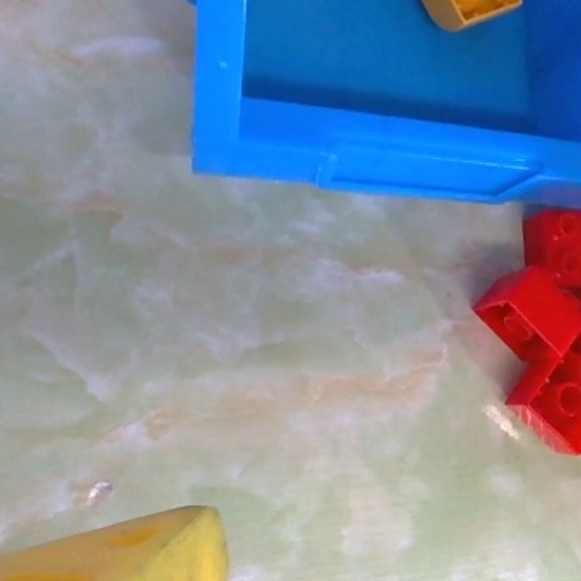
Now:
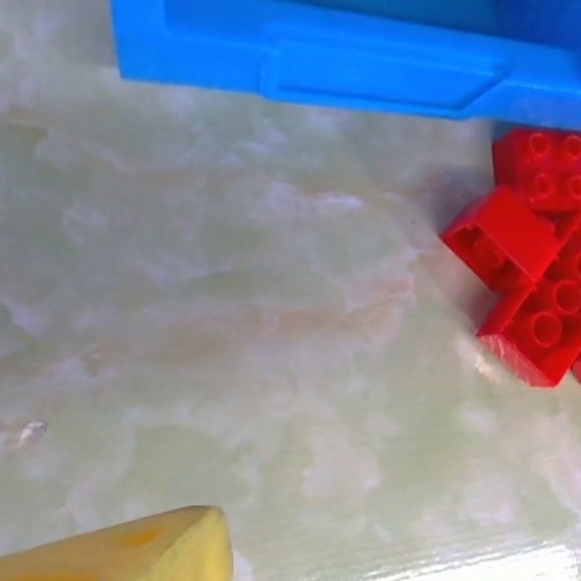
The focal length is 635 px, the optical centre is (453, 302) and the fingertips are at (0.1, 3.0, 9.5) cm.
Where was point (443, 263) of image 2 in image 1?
[476, 333]
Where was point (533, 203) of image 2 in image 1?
[560, 279]
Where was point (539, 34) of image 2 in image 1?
[571, 131]
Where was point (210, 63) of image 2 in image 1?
[274, 162]
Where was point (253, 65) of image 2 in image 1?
[312, 163]
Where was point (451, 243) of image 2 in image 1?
[483, 315]
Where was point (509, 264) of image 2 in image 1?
[537, 338]
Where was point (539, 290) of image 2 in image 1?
[566, 362]
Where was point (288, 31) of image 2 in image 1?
[346, 136]
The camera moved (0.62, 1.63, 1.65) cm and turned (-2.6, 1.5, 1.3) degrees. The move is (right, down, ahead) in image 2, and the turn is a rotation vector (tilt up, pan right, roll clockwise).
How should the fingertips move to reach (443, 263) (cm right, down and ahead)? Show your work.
In image 1: (476, 333)
Lens distortion: small
Without the rotation = (476, 333) rotated by (2.6, -1.5, -1.3) degrees = (460, 304)
Parallax in y = 304 - 263 = 41 px
Pixels from centre = 304 - 302 = 2 px
Depth = (focal length * move down - pixels from centre * move ahead) / parallax = (635 * 1.63 - 2 * 1.65) / 41 = (1035.05 - 3.3) / 41 = 1031.75 / 41 = 25.2 cm
Right of the camera = (x - centre x) * depth / focal length = (443 - 453) * 25.2 / 635 = -0.4 cm
Down from the camera = (y - centre y) * depth / focal length = (263 - 302) * 25.2 / 635 = -1.5 cm
From the fingertips = (right, down, depth) - fingertips = (-0.4, -1.5, 25.2) - (0.1, 3.0, 9.5) = (-0.5, -4.5, 15.7) cm
Would closing now pinch that exact spot? no
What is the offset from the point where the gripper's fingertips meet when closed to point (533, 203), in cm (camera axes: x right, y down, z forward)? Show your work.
In image 1: (560, 279)
Lens distortion: small
Without the rotation = (560, 279) rotated by (2.6, -1.5, -1.3) degrees = (542, 248)
Parallax in y = 248 - 203 = 45 px
Pixels from centre = 248 - 302 = -54 px
Depth = (focal length * move down - pixels from centre * move ahead) / parallax = (635 * 1.63 - (-54) * 1.65) / 45 = (1035.05 - (-89.1)) / 45 = 1124.15 / 45 = 25.0 cm
Right of the camera = (x - centre x) * depth / focal length = (533 - 453) * 25.0 / 635 = 3.1 cm
Down from the camera = (y - centre y) * depth / focal length = (203 - 302) * 25.0 / 635 = -3.9 cm
From the fingertips = (right, down, depth) - fingertips = (3.1, -3.9, 25.0) - (0.1, 3.0, 9.5) = (3.0, -6.9, 15.5) cm
Would closing now pinch that exact spot? no
